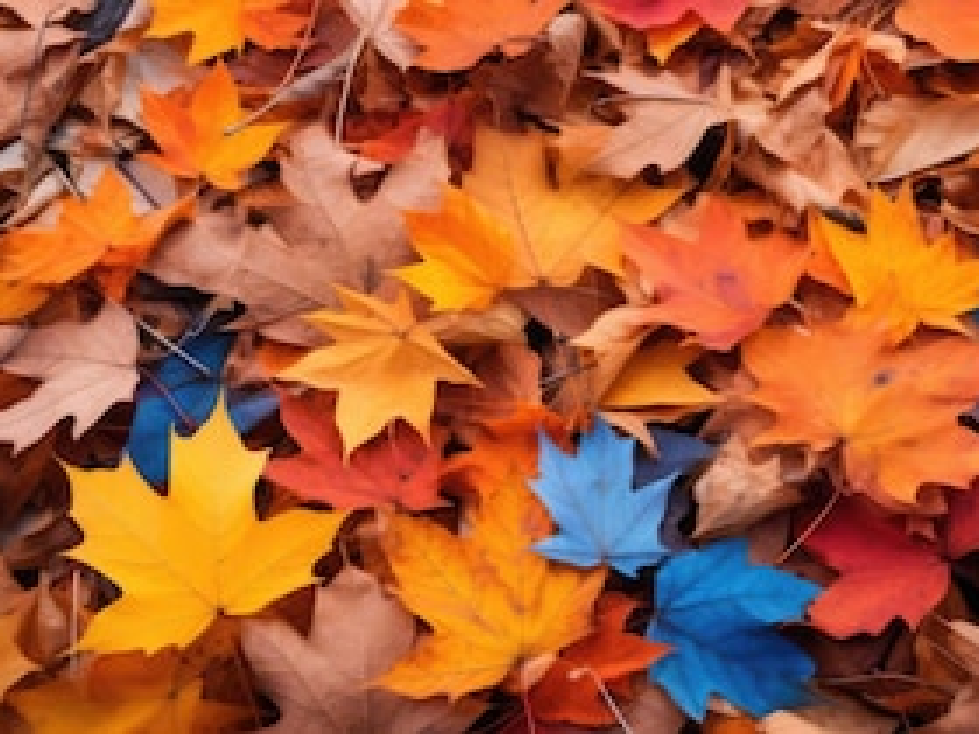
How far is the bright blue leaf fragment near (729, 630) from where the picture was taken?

The camera's distance to the bright blue leaf fragment near (729, 630) comes out to 777 mm.

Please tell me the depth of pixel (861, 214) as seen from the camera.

The photo places pixel (861, 214) at a depth of 859 mm.

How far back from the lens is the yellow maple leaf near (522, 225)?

The yellow maple leaf near (522, 225) is at a depth of 859 mm.

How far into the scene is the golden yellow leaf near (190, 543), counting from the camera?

The estimated depth of the golden yellow leaf near (190, 543) from the camera is 777 mm.

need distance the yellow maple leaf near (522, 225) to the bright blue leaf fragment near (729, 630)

The segment joining the yellow maple leaf near (522, 225) and the bright blue leaf fragment near (729, 630) has a length of 185 mm.

